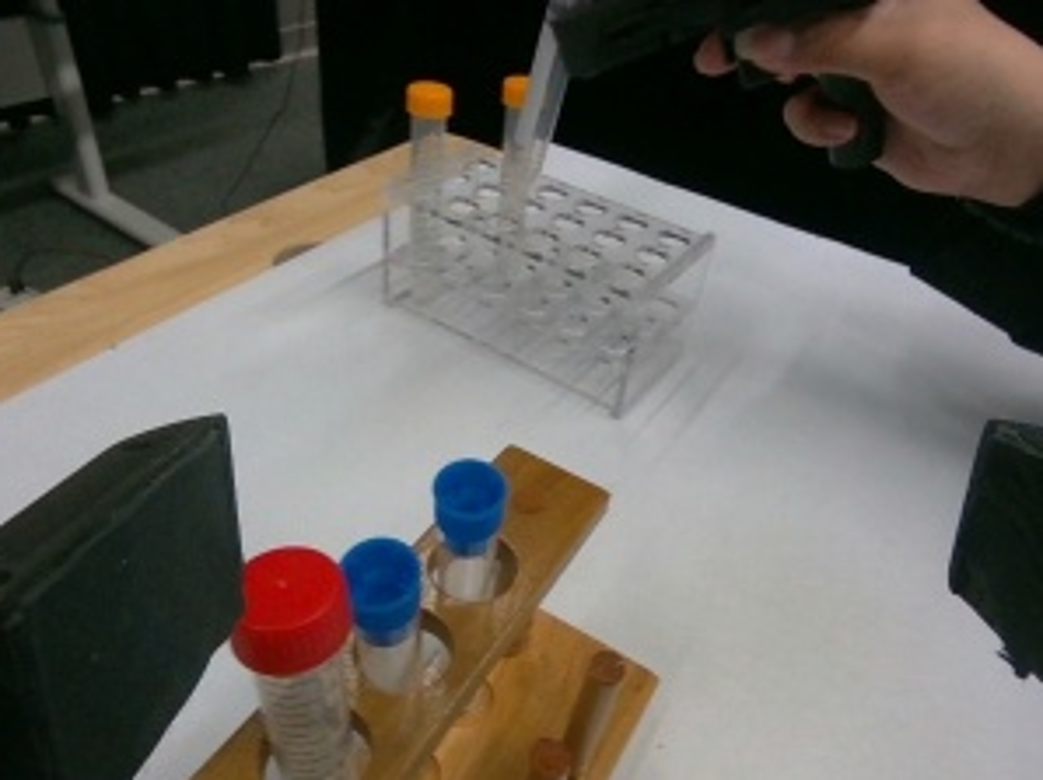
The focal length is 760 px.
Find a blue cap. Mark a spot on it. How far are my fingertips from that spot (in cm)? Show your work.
Where the fingertips would meet: at (589, 471), depth ≈ 11.4 cm
Blue cap: at (383, 568), depth ≈ 14.7 cm
Ahead = object depth - fingertip depth = 14.7 - 11.4 = 3.3 cm
Right of the fingertips ≈ -3.7 cm
Down from the fingertips ≈ 2.1 cm
Straight-line distance = sqrt(ahead^2 + right^2 + down^2) = sqrt(3.3^2 + (-3.7)^2 + 2.1^2) = 5.4 cm
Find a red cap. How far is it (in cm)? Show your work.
Position in the image: (292, 634)
Edges: (282, 674), (307, 550)
Size in the image = sqrt((307 - 282)^2 + (674 - 550)^2) = 126 px
True size ≈ 2.1 cm
Distance from the camera = focal length * true size / size in the image = 760 * 2.1 / 126 = 12.7 cm
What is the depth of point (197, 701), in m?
0.249
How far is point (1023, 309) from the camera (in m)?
0.345
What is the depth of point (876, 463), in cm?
37.5
